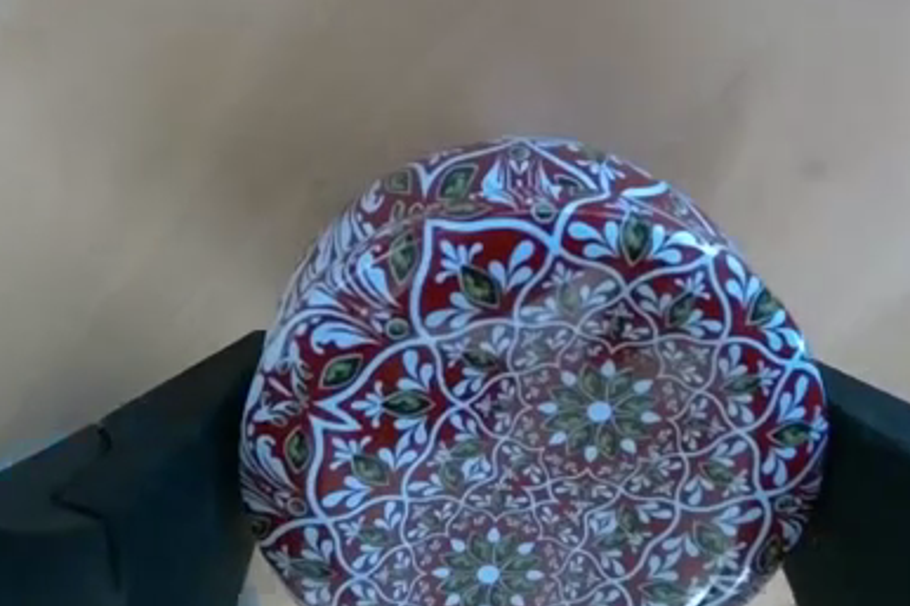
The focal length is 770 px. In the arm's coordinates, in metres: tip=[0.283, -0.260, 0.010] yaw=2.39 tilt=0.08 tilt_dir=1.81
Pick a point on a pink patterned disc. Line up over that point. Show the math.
Pink patterned disc: at (533, 416)
Going straight down, the gripper lands at: (504, 367)
Error right in the image ≈ -0.002 m
Error up in the image ≈ 0.013 m, after correcting for the viewing angle (in raw pixels, the point is below the landing spot)
Image right, in the arm's axes = (cos(yaw), sin(yaw)) = (cos(2.39), sin(2.39)) = (-0.731, 0.683)
Image up, in the arm's axes = (-sin(yaw), cos(yaw)) = (-0.683, -0.731)
Move = error right × image right + error up × image up = -0.002 × (-0.731, 0.683) + 0.013 × (-0.683, -0.731) = (-0.007, -0.011) m
Target = tip + move = (0.283, -0.260) + (-0.007, -0.011) = (0.276, -0.271) m
Distance to move = √((-0.007)² + (-0.011)²) = 0.013 m
Lined up to begin with (within 0.02 m)? 0.013 < 0.02, so yes
